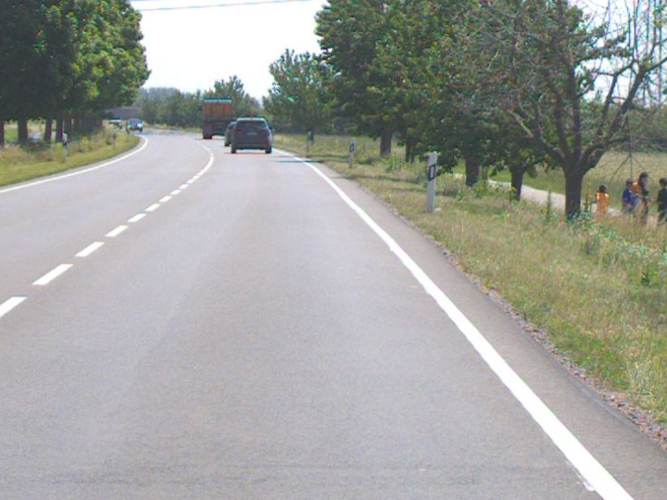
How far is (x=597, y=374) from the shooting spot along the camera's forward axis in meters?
19.1

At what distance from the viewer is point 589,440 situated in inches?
596

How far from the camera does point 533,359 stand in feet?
65.5

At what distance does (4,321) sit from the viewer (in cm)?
2294
